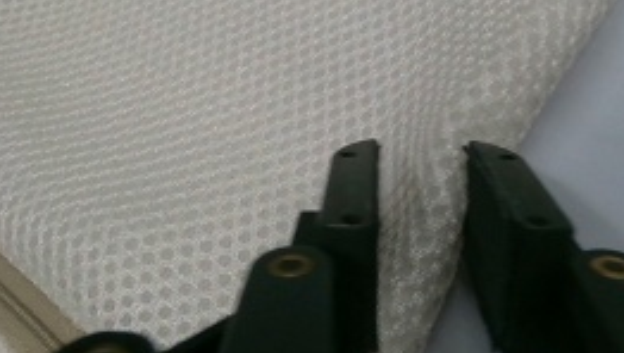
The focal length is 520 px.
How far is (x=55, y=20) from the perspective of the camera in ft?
0.646

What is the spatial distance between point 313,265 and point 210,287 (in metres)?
0.060

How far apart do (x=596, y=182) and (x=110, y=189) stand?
0.422ft

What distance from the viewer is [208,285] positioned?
12.5cm

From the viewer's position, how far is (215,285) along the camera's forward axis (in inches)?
4.91

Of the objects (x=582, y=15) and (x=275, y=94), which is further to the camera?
(x=275, y=94)

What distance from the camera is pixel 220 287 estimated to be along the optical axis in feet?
0.407

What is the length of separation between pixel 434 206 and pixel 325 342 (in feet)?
0.156

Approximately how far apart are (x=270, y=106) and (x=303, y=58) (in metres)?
0.019

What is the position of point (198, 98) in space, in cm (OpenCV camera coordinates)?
(-3.4, -2.4, 16.5)

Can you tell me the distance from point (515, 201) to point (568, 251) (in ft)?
0.034

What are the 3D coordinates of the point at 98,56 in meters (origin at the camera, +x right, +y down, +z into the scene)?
(-0.072, -0.041, 0.186)

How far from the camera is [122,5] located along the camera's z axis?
7.52 inches

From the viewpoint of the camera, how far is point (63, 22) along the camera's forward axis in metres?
0.196

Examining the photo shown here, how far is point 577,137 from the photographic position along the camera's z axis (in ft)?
0.372

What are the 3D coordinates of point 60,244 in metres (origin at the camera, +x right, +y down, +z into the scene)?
(-0.065, 0.018, 0.146)

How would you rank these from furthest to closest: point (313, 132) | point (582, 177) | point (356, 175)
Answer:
point (313, 132) → point (582, 177) → point (356, 175)

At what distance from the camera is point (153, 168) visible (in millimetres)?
155

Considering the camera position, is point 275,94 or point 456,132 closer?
point 456,132

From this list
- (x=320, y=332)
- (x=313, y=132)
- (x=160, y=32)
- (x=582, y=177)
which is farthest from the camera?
(x=160, y=32)

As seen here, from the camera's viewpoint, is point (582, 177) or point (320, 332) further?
point (582, 177)

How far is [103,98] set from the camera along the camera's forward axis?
7.01 inches

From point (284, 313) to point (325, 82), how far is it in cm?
9.5
